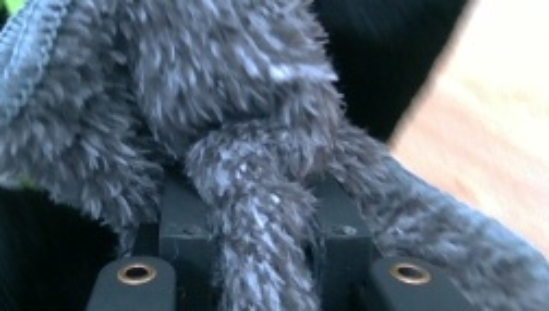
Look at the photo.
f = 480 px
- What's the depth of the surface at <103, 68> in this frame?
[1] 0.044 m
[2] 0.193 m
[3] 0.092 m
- [3] 0.092 m
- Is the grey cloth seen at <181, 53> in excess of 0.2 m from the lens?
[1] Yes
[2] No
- [2] No
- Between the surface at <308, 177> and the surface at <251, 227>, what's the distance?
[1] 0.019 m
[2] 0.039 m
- [1] 0.019 m
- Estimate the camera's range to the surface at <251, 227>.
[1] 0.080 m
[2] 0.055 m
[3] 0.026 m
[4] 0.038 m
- [1] 0.080 m
